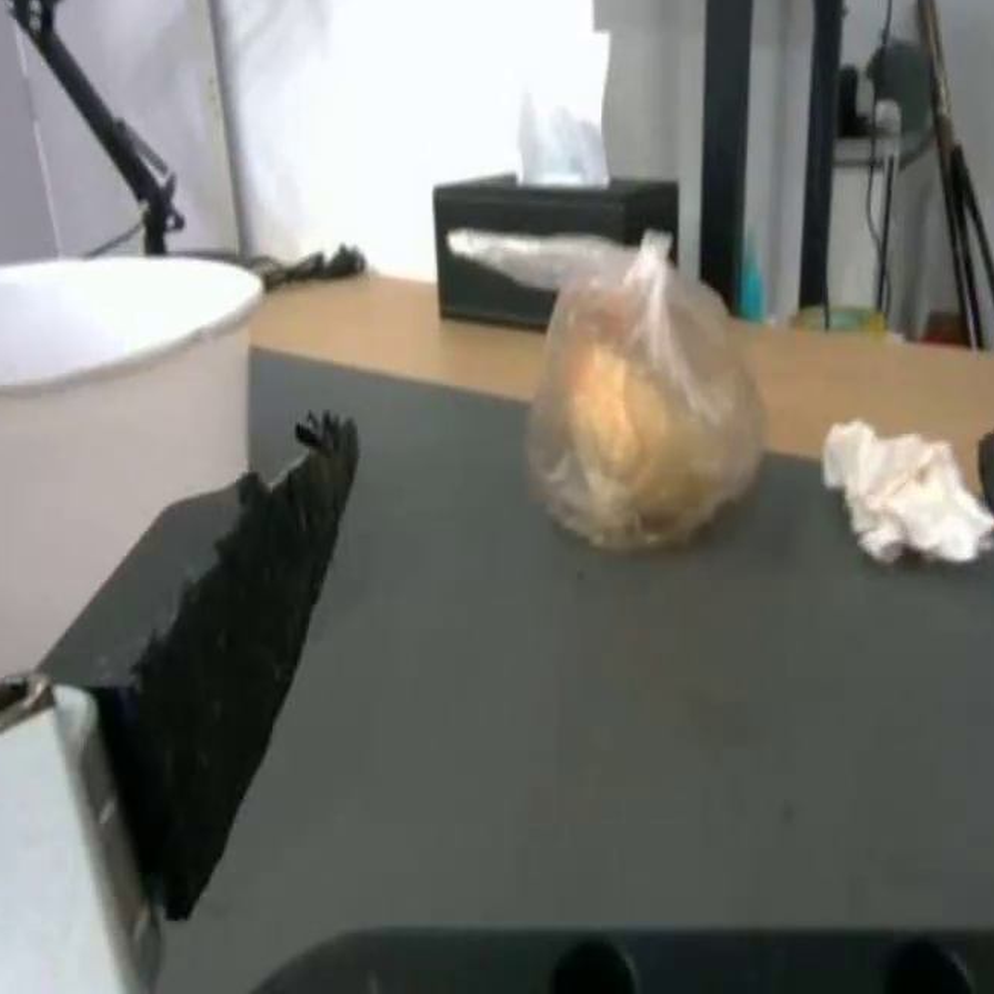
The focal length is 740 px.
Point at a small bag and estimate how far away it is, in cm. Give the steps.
Position in the image: (644, 436)
Edge pixels: (535, 398), (729, 328)
Size in pixels = √((729 − 535)² + (398 − 328)²) = 206 px
Physical size ≈ 9.2 cm
Distance = focal length × physical size ÷ size in pixels = 740 × 9.2 ÷ 206 = 33.0 cm
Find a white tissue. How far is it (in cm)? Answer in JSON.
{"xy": [907, 501], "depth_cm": 34.0}
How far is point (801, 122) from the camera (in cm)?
136.1
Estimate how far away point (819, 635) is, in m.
0.318
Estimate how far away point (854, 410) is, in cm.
51.1
